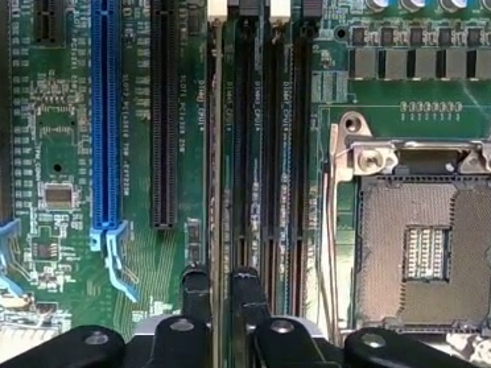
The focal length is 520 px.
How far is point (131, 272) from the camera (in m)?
0.195
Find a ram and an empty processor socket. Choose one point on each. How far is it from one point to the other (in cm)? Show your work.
Ram: pixel (213, 151), depth ≈ 18.8 cm
Empty processor socket: pixel (428, 242), depth ≈ 18.8 cm
Gap across the image ≈ 8.5 cm
Depth gap = 18.8 − 18.8 = 0.0 cm
Total distance = √(gap across the image² + depth gap²) = √(8.5² + 0.0²) = 8.5 cm
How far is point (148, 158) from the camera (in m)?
0.191
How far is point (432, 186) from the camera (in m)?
0.186
